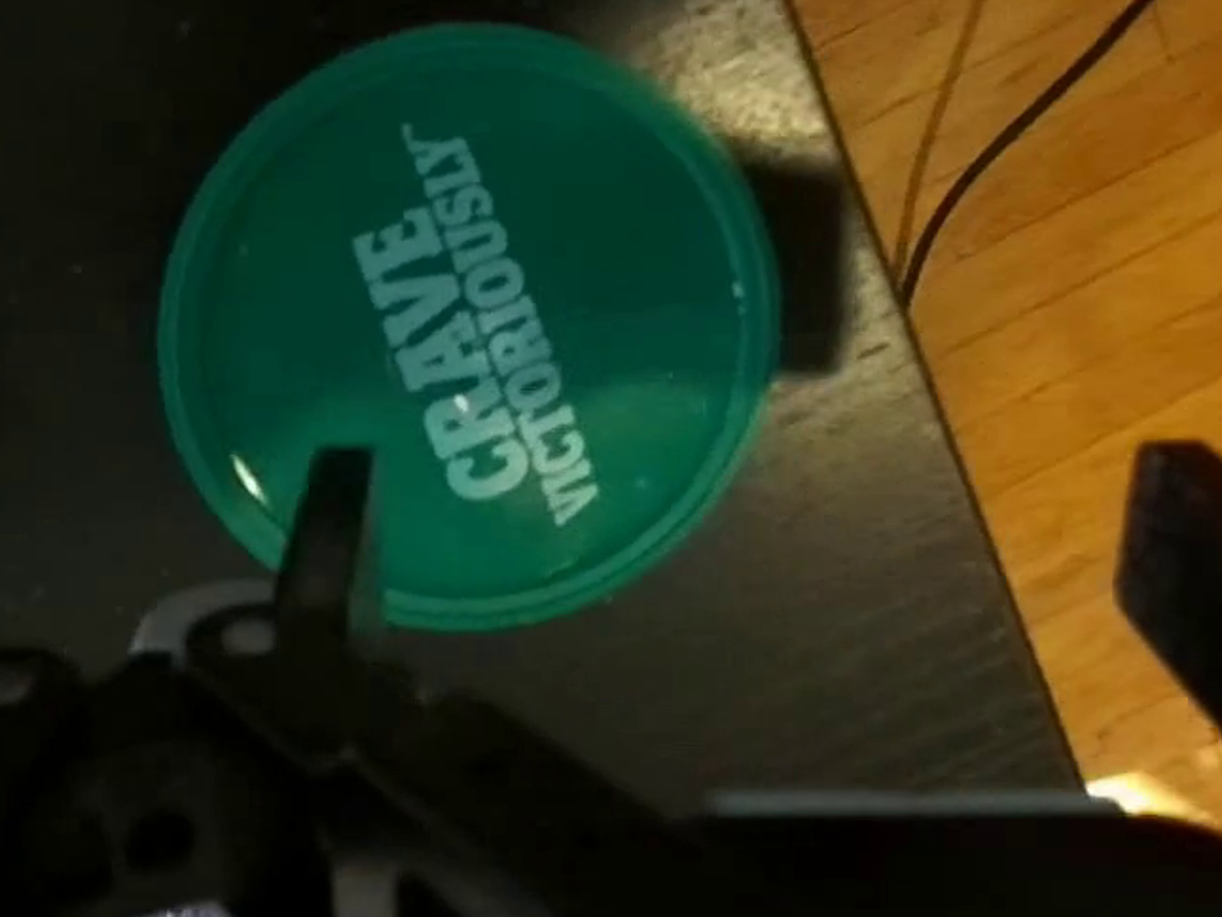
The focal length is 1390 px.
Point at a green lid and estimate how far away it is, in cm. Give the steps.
Location: (493, 319)
Edges: (197, 191), (739, 459)
Size in the image = √((739 − 197)² + (459 − 191)²) = 605 px
Physical size ≈ 8.8 cm
Depth = focal length × physical size ÷ size in the image = 1390 × 8.8 ÷ 605 = 20.2 cm
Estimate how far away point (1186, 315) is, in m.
1.04
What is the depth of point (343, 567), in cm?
12.7
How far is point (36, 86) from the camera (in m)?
0.19
